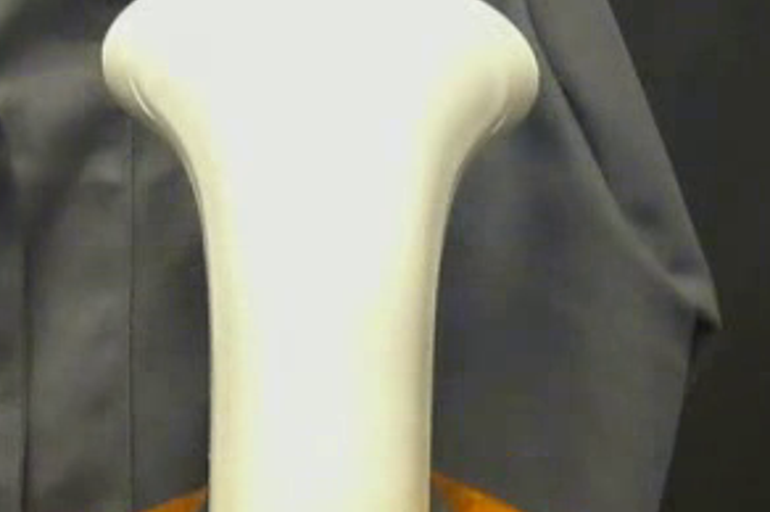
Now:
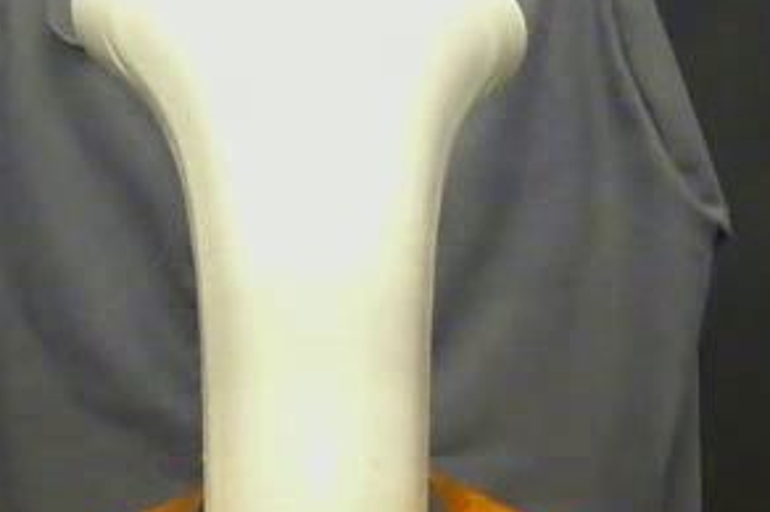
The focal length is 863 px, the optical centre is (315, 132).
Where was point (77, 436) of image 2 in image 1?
out of view
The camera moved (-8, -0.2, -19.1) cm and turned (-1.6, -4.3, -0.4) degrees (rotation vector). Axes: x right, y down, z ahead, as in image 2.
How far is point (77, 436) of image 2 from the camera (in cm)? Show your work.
Same point in image 1: out of view, so can't triangulate
Depth by eye ≈ 43.2 cm
